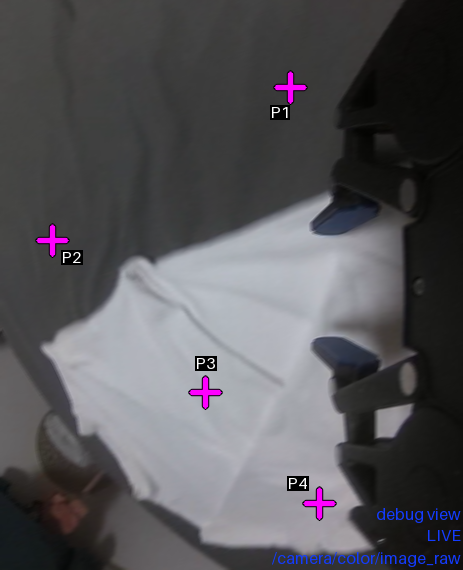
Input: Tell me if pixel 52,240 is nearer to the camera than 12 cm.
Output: No.
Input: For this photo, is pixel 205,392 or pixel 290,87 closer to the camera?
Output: Pixel 290,87.
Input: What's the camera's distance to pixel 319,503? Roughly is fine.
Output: 25 cm.
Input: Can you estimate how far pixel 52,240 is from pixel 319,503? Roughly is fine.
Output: 36 cm.
